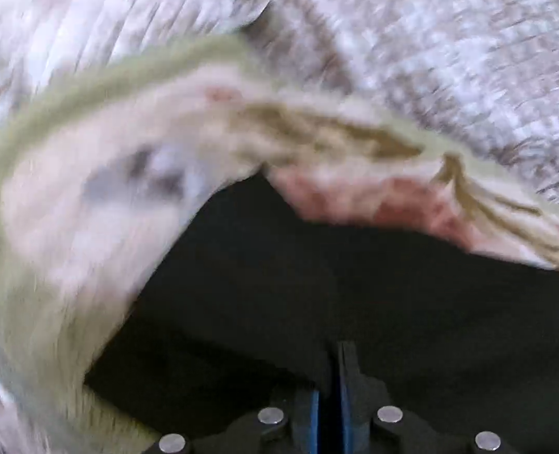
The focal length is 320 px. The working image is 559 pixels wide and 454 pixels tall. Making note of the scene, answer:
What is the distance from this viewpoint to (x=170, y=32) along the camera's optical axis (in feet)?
1.034

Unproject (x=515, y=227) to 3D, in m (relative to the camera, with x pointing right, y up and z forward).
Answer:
(0.275, 0.008, 0.302)

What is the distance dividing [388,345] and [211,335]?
8.6 cm

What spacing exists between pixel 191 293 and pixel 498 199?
1.251ft

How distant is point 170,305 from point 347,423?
89mm

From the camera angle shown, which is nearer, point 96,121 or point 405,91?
point 96,121

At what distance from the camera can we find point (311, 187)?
264mm

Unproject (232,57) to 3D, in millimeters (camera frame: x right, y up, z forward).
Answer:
(-69, 229, 385)

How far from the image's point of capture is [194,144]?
8.77 inches

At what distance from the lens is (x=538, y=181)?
427 millimetres

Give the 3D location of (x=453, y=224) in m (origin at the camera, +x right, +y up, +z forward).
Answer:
(0.156, 0.006, 0.258)

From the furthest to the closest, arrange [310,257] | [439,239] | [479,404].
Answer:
[439,239] → [310,257] → [479,404]

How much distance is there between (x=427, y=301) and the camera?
168mm

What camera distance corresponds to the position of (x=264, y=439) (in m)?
0.066

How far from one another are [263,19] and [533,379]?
550 millimetres

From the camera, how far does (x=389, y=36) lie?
0.411 meters

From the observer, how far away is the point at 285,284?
0.483 feet

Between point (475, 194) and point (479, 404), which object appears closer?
point (479, 404)

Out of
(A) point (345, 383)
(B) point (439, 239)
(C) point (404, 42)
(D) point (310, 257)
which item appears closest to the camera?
(A) point (345, 383)

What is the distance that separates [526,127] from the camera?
38.9 centimetres

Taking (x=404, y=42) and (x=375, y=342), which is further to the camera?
(x=404, y=42)

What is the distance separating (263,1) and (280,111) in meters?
0.275

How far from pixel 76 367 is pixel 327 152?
26.9cm
